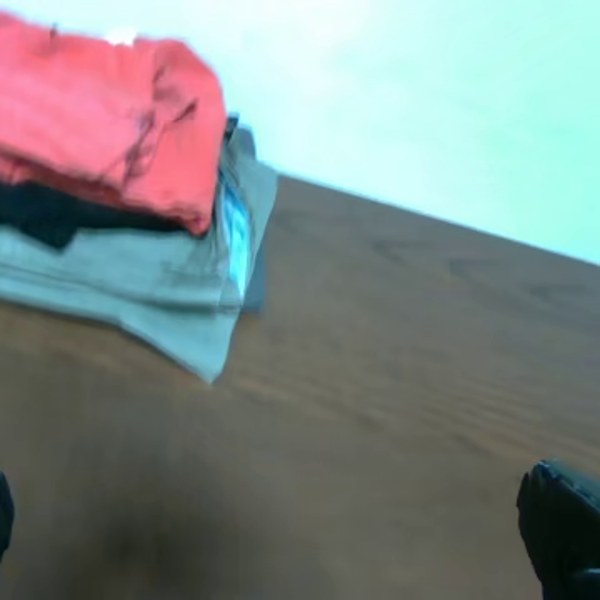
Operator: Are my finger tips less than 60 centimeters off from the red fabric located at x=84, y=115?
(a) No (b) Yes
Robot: (b) Yes
